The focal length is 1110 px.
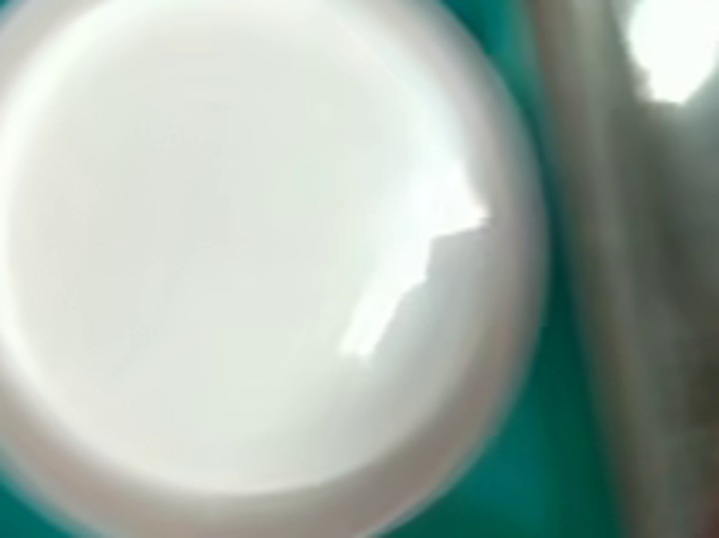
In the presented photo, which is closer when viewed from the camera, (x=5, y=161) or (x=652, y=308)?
(x=652, y=308)

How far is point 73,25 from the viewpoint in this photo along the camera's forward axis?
32.3 centimetres

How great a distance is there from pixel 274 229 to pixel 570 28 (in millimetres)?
98

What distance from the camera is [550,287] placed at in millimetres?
311

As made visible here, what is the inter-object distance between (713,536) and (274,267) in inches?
5.94

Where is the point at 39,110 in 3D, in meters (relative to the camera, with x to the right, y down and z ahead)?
(-0.098, -0.048, 0.329)

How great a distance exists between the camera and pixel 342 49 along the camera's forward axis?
0.31 meters

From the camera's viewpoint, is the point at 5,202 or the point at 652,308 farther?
the point at 5,202

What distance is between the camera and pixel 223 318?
1.088 ft

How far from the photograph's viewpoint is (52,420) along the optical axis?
337 mm

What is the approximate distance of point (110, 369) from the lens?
338 mm

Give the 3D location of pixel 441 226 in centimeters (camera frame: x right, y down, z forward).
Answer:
(2.1, -1.2, 31.3)

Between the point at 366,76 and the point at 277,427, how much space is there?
0.11m

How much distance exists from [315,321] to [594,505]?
0.09 m

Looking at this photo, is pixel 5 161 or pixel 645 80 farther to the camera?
pixel 5 161

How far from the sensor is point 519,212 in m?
0.31

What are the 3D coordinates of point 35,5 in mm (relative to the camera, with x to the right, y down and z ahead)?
(-95, -78, 317)

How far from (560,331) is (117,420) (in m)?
0.14

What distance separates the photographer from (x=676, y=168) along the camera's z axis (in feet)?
0.99

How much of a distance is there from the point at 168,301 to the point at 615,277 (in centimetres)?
12.9

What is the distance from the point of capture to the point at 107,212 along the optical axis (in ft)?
1.09
